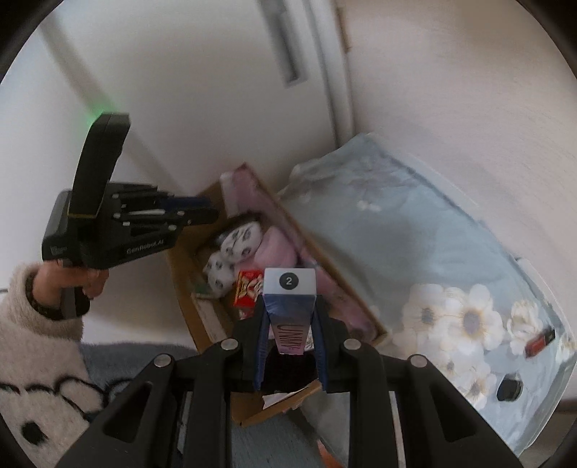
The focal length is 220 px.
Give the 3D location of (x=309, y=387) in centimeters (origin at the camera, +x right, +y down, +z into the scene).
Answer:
(1.9, 12.7, 16.7)

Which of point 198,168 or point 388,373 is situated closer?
point 388,373

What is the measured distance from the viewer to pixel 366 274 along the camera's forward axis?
0.293 meters

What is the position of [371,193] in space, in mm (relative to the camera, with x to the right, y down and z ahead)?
(142, -88, 356)

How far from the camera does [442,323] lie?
0.230 m

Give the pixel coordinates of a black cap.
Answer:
(509, 389)

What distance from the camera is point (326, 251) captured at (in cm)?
32.4

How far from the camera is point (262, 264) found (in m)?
0.267

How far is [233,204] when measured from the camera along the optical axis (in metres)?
0.340

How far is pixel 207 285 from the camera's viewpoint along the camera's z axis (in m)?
0.301

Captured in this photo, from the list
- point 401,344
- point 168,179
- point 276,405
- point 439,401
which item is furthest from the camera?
point 168,179

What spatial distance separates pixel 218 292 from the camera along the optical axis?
0.965ft

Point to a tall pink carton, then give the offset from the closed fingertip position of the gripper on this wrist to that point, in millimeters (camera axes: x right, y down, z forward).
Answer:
[290,306], offset (0, -8, -29)

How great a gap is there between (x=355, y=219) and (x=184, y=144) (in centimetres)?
28.8

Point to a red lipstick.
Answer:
(539, 340)

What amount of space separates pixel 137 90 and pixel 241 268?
0.934ft

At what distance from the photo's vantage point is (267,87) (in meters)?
0.276

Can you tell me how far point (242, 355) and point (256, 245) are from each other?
216 mm

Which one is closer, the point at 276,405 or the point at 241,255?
the point at 276,405

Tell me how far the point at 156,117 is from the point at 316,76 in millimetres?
258
